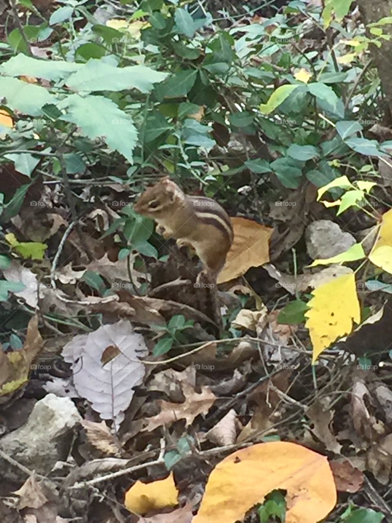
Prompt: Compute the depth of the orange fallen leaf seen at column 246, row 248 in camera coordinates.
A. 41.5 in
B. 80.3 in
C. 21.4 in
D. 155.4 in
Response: A.

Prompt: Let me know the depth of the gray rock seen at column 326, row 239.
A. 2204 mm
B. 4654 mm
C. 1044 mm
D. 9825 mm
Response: C.

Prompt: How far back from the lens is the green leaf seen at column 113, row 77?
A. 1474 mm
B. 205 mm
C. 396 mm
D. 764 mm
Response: D.

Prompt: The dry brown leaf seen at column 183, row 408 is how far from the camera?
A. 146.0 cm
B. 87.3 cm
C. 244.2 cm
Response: B.

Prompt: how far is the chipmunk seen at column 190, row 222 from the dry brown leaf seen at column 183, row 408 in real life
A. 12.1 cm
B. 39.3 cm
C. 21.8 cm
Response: C.

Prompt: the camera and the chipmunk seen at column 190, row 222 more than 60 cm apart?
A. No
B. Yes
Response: B.

